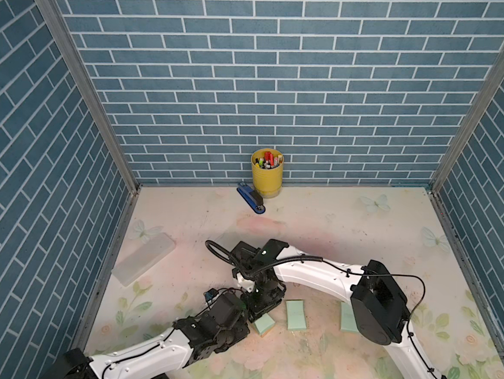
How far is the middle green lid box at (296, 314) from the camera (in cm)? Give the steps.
Edge pixels: (296, 298), (296, 330)
True size ≈ 8.6 cm
Size in pixels = 330 - 298 = 32 px
Focal length ≈ 320 px
Depth = focal length * true size / size in pixels = 320 * 8.6 / 32 = 86.0 cm
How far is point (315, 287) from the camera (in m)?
0.62
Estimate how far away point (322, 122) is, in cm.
105.9
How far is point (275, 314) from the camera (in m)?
0.91
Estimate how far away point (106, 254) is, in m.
1.09
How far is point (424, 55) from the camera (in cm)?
88.9
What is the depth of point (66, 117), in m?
0.88
